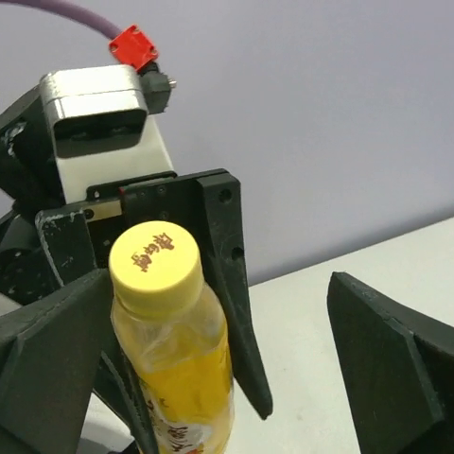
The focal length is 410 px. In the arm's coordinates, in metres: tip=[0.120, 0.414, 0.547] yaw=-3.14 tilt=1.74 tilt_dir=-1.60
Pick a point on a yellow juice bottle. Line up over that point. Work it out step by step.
Yellow juice bottle: at (169, 323)
Going straight down, the gripper lands at: (229, 320)
Gap right in the image ≈ -0.017 m
Gap up in the image ≈ -0.017 m
Image right, in the arm's axes = (cos(yaw), sin(yaw)) = (cos(-3.14), sin(-3.14)) = (-1.000, -0.002)
Image up, in the arm's axes = (-sin(yaw), cos(yaw)) = (0.002, -1.000)
Move = gap right × image right + gap up × image up = -0.017 × (-1.000, -0.002) + (-0.017) × (0.002, -1.000) = (0.017, 0.017) m
Target = tip + move = (0.120, 0.414) + (0.017, 0.017) = (0.137, 0.431) m
Distance to move = √(0.017² + 0.017²) = 0.024 m
Lined up already (within 0.02 m)? 0.024 ≥ 0.02, so no
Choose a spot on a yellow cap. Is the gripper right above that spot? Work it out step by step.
Yellow cap: at (155, 265)
Going straight down, the gripper lands at: (229, 320)
Gap right in the image ≈ -0.017 m
Gap up in the image ≈ -0.010 m, after correcting for the viewing angle (in raw pixels, the point is above the landing spot)
Image right, in the arm's axes = (cos(yaw), sin(yaw)) = (cos(-3.14), sin(-3.14)) = (-1.000, -0.002)
Image up, in the arm's axes = (-sin(yaw), cos(yaw)) = (0.002, -1.000)
Move = gap right × image right + gap up × image up = -0.017 × (-1.000, -0.002) + (-0.010) × (0.002, -1.000) = (0.017, 0.010) m
Target = tip + move = (0.120, 0.414) + (0.017, 0.010) = (0.137, 0.424) m
Distance to move = √(0.017² + 0.010²) = 0.01972 m
Lined up (within 0.02 m)? 0.01972 < 0.02, so yes
